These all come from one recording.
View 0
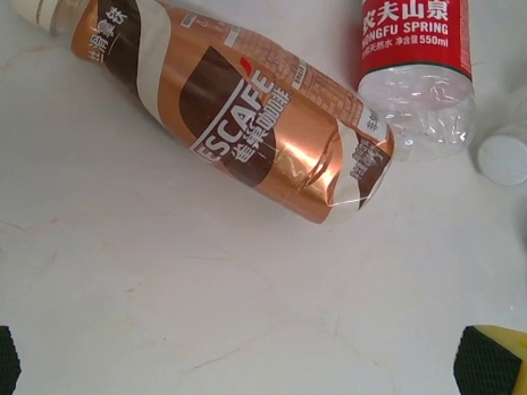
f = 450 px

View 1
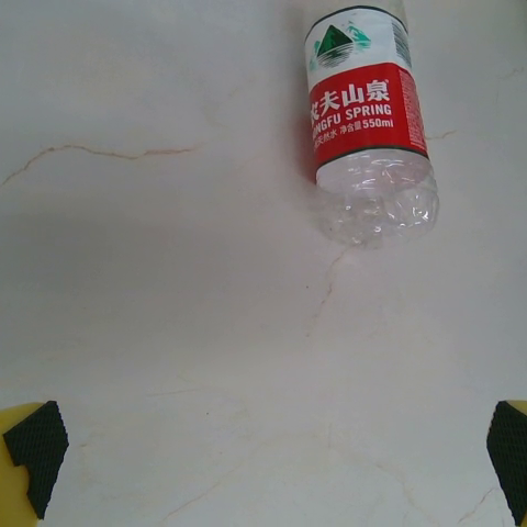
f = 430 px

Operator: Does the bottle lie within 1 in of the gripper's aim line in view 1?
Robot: no
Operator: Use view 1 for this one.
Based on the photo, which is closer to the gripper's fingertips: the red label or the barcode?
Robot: the red label
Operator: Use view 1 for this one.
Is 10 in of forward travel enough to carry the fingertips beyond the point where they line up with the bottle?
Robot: yes
